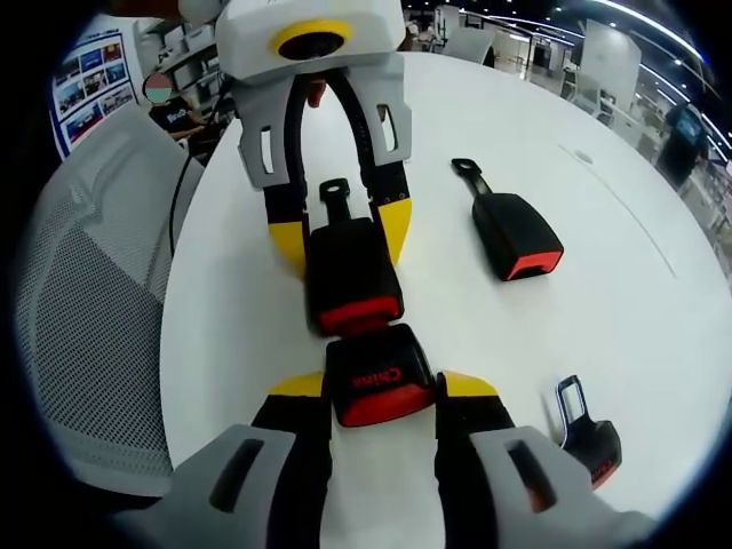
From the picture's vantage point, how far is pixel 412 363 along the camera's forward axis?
0.356 feet

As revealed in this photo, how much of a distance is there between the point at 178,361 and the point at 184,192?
25.6 cm

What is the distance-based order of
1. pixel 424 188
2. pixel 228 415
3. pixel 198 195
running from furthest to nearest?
pixel 198 195, pixel 424 188, pixel 228 415

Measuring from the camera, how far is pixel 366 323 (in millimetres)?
130

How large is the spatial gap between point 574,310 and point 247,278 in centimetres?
25.4

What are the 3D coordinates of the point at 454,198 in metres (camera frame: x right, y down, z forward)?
(0.075, -0.067, 0.207)

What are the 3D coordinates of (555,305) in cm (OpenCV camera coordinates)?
(13.3, 2.5, 13.9)

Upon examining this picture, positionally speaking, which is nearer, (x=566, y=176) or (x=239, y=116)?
(x=239, y=116)

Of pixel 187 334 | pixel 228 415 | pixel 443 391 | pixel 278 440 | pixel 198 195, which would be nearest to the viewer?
pixel 278 440

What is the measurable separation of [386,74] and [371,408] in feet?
0.555

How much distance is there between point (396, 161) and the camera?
129 mm

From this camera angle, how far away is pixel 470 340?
13.4cm

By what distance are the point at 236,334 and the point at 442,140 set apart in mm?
315

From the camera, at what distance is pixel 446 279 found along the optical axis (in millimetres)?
159

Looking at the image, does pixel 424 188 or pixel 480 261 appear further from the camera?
pixel 424 188

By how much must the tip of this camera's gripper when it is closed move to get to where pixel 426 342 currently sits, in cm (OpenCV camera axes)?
(2.7, -2.0, 1.1)

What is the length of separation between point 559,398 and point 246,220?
29.0cm

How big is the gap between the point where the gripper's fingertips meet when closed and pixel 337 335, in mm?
37

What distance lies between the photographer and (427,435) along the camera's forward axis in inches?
4.16

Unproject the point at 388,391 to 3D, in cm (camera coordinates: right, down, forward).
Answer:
(0.7, 5.5, 10.1)

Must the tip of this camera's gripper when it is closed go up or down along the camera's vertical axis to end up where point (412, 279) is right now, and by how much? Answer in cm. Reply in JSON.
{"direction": "up", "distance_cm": 5.6}

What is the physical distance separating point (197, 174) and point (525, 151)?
49.7 centimetres

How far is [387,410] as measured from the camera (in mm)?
100

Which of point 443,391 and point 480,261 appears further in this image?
point 480,261

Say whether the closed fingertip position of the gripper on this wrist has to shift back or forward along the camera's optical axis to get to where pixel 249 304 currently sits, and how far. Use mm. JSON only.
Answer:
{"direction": "forward", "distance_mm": 33}

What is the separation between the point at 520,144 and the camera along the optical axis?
27.7 cm

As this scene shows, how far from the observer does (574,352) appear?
0.385 feet
